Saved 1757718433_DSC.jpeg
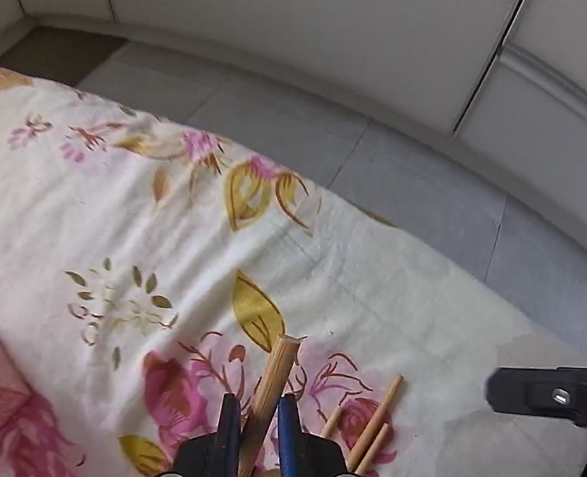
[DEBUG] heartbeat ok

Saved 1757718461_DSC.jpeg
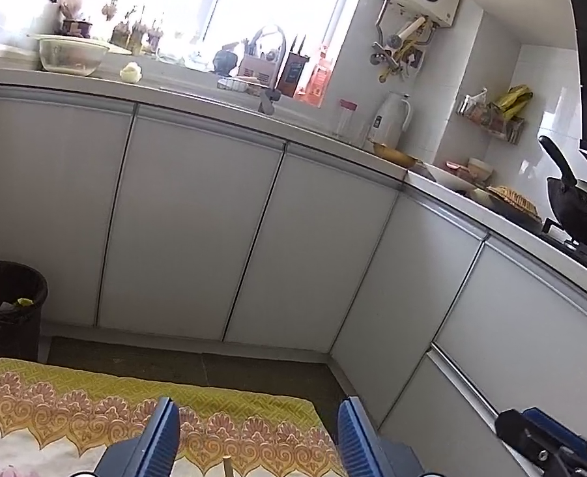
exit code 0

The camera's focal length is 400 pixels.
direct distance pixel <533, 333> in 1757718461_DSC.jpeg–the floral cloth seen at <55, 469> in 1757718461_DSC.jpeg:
88.7 cm.
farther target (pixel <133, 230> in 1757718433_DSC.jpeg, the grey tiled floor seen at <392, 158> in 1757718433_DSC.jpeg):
The grey tiled floor seen at <392, 158> in 1757718433_DSC.jpeg.
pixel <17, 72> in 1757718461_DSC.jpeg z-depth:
72.8 cm.
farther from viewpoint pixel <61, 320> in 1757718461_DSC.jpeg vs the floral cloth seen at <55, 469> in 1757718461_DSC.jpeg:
Pixel <61, 320> in 1757718461_DSC.jpeg.
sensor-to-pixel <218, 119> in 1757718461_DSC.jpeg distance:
95.7 cm.
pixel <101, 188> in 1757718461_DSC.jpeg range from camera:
92.4 cm.
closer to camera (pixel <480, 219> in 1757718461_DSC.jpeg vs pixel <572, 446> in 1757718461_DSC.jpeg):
Pixel <572, 446> in 1757718461_DSC.jpeg.
